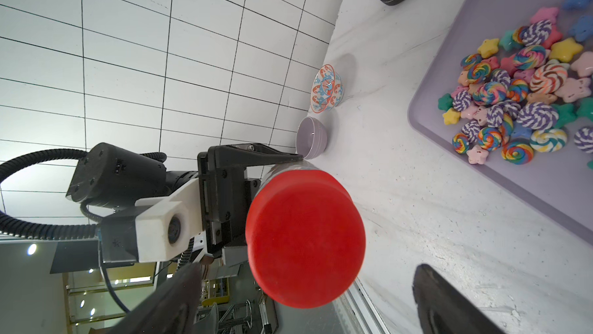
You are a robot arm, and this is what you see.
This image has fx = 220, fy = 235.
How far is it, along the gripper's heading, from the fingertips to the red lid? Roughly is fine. Around 2 centimeters forward.
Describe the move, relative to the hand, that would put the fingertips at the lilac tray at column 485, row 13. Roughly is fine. Estimate: 25 centimeters to the right, 11 centimeters up and 29 centimeters forward.
